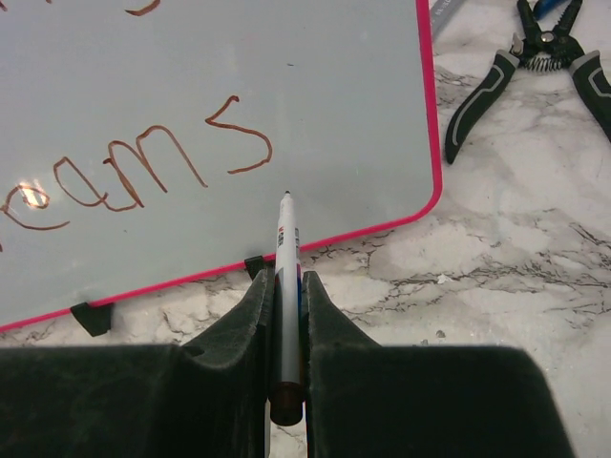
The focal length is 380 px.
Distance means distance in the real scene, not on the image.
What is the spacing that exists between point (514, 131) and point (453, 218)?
0.084 meters

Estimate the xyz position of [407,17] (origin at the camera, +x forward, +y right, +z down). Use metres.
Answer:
(0.168, 0.045, -0.097)

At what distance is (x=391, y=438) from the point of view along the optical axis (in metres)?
0.030

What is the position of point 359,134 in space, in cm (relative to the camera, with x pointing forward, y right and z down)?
(20.7, 2.8, -5.4)

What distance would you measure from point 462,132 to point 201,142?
0.633ft

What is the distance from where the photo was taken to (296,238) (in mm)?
169

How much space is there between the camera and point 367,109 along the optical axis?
197 millimetres

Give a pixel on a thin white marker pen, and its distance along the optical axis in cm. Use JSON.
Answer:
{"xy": [286, 239], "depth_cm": 16.4}

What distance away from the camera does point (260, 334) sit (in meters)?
0.087

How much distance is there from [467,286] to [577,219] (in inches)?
3.41

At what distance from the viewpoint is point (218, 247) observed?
0.258 metres

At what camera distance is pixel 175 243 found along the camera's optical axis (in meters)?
0.253

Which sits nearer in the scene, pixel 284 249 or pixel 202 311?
pixel 284 249

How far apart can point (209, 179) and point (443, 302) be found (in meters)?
0.172

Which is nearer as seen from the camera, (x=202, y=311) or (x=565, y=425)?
(x=565, y=425)

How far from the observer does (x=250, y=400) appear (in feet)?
0.224

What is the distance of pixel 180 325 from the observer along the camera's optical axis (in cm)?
29.2

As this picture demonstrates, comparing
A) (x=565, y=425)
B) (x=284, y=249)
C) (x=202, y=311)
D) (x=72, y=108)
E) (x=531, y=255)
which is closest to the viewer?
(x=284, y=249)
